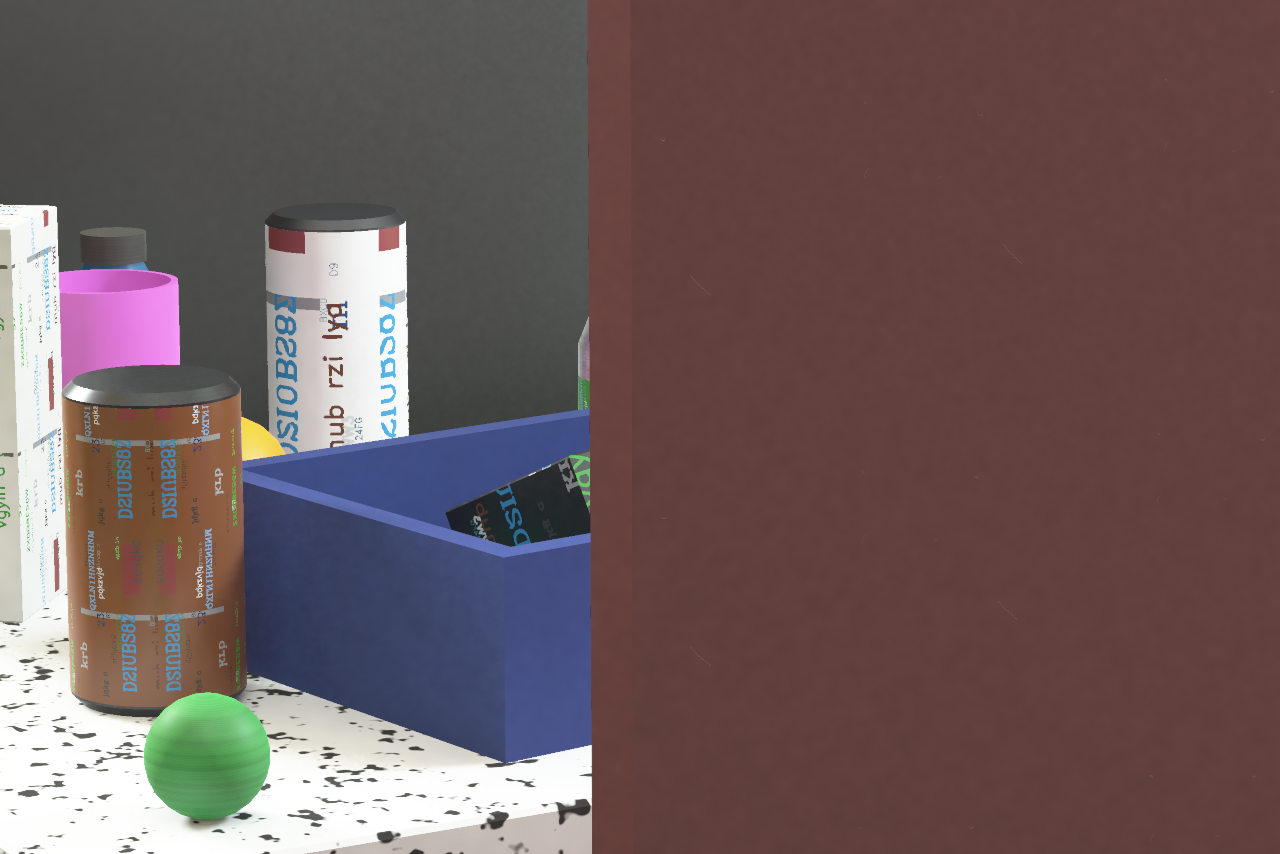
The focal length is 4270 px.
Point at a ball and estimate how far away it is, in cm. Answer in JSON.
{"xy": [206, 756], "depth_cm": 142.7}
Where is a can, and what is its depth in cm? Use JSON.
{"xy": [154, 536], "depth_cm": 156.4}
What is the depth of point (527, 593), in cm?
151.2
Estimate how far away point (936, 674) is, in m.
1.072
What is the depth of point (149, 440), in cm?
155.7
